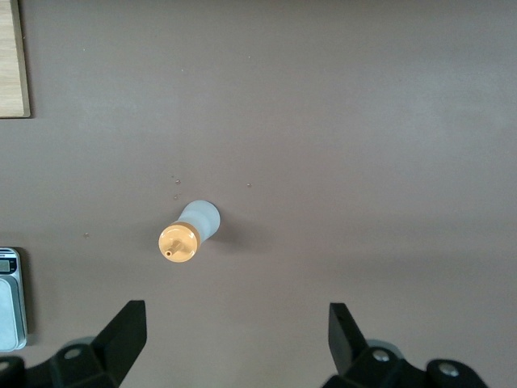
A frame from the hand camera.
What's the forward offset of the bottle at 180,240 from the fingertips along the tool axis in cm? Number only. 25.2
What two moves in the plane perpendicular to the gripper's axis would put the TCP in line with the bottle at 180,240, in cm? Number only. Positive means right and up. -9.3, -3.0
